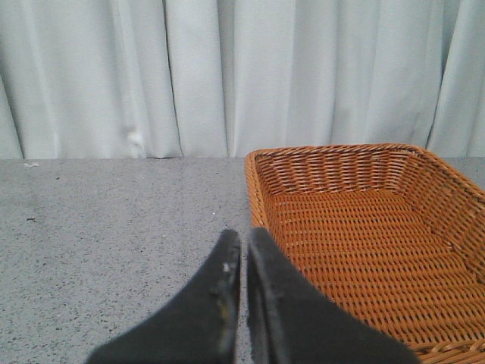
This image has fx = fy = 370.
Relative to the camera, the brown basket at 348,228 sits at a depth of 42.5 cm.
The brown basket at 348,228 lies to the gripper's right.
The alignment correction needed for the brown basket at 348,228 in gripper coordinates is 12.4 cm right and 14.3 cm down.
